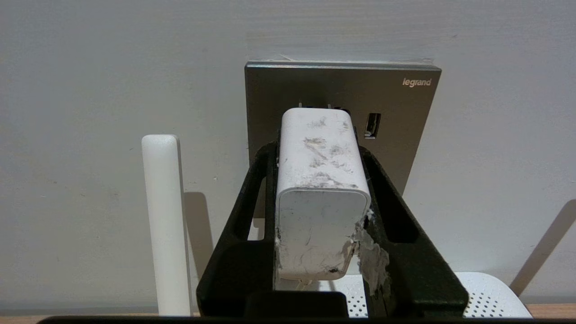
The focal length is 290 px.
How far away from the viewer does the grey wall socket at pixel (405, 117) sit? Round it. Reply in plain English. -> It's about 5 inches away.
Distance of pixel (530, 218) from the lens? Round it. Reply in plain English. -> Estimated at 7 inches.
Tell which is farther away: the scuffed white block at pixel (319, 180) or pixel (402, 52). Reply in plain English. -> Pixel (402, 52) is further away.
